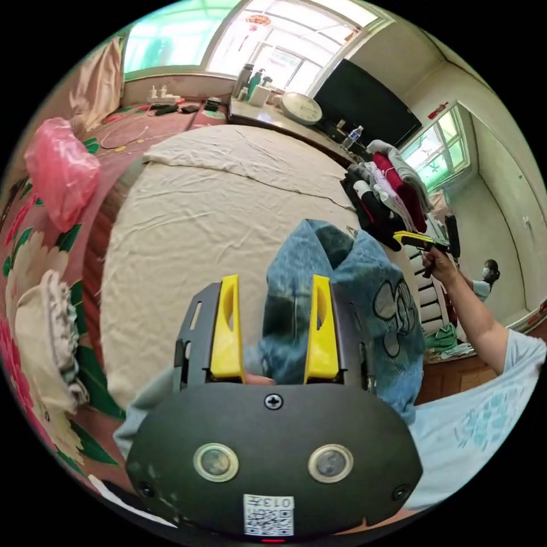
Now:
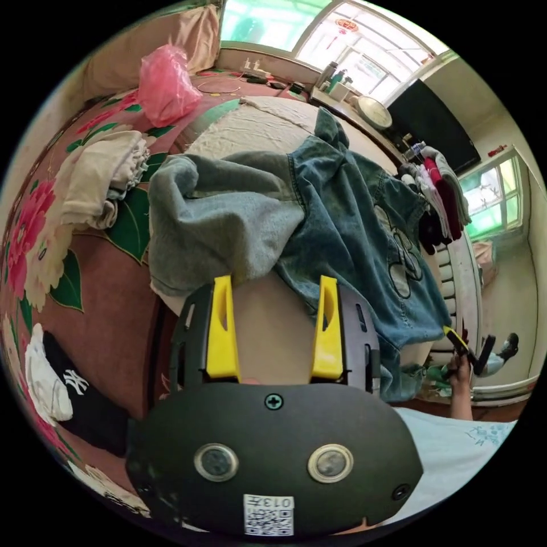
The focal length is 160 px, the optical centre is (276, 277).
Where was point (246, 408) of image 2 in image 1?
on the gripper
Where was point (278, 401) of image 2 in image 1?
on the gripper
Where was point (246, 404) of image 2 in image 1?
on the gripper
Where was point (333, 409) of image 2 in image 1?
on the gripper
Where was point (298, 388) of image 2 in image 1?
on the gripper
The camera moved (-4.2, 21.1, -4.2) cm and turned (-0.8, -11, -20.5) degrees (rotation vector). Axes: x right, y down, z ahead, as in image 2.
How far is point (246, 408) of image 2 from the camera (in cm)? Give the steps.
Same point in image 1: it moves with the camera, so can't triangulate
Estimated depth ≈ 4.3 cm
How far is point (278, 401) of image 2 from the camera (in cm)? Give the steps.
Same point in image 1: it moves with the camera, so can't triangulate
Estimated depth ≈ 4.8 cm
